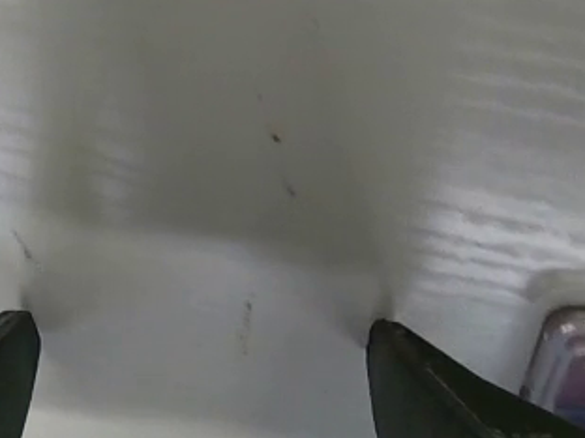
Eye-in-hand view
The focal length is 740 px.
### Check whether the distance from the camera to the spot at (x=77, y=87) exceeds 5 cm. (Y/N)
Y

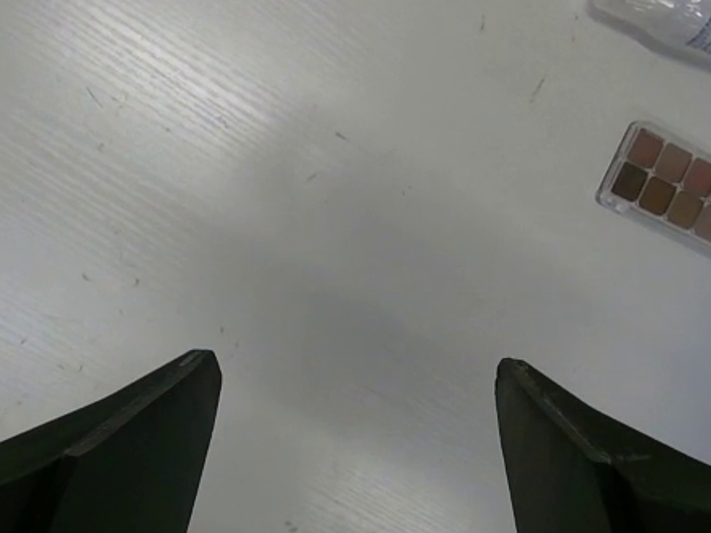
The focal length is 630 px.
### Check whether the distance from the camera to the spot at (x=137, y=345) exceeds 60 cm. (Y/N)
N

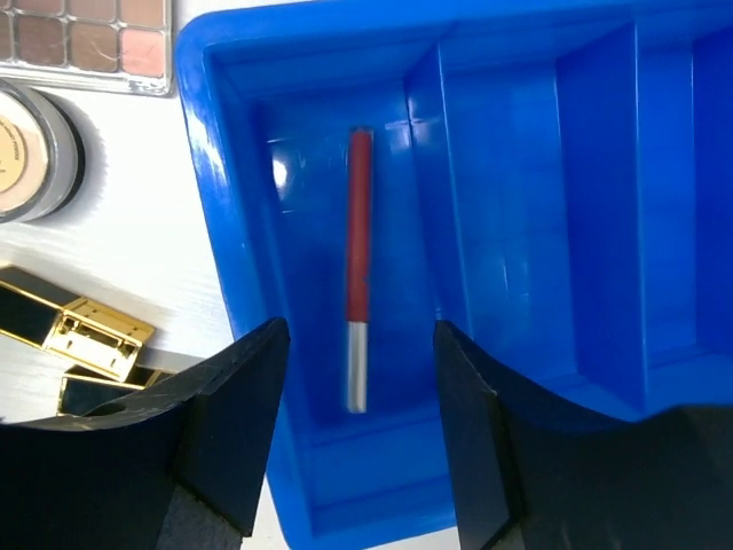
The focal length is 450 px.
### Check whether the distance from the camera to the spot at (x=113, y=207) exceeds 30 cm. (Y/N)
N

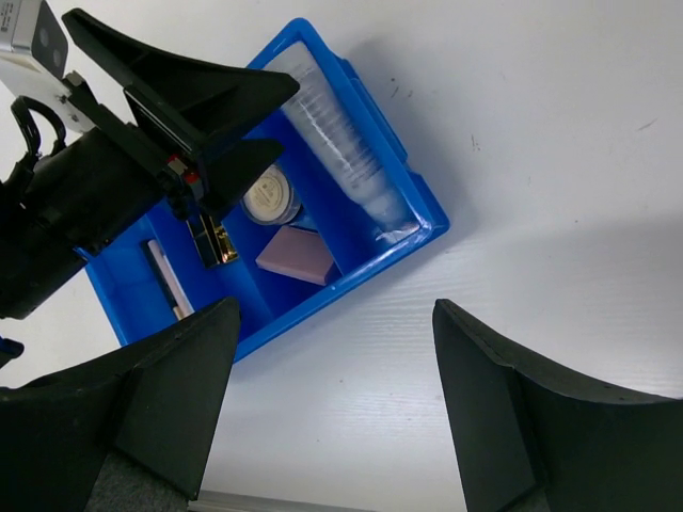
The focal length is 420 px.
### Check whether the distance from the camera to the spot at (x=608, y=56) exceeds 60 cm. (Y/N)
N

